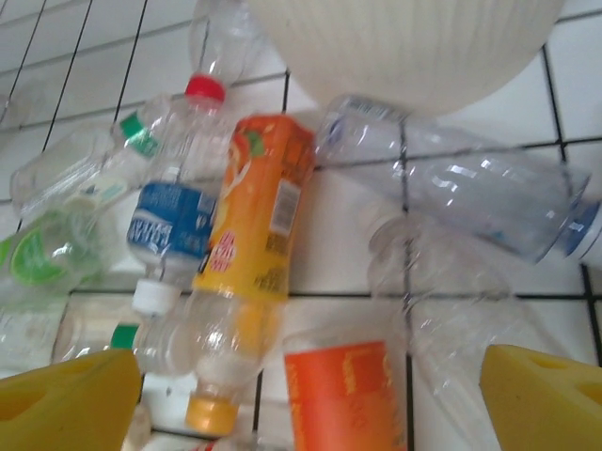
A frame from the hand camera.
How much approach distance remains between the fingertips and the short orange-label bottle located at (343, 396)? Tell me briefly.
=> About 0.056 m.
my fingertips and the orange-juice bottle located at (255, 216): how far apart? Tell me briefly.
=> About 0.148 m from the orange-juice bottle located at (255, 216).
In 3D, how far are the fingertips from the blue-label bottle located at (170, 226)? Tell me briefly.
=> About 0.185 m.
Gripper-frame vertical error to the short orange-label bottle located at (343, 396)? Answer in a sentence.
=> Go 0.080 m down.
Figure out whether the short orange-label bottle located at (343, 396) lies left or right of the hand. Tell me briefly.
=> Right, judging by the image.
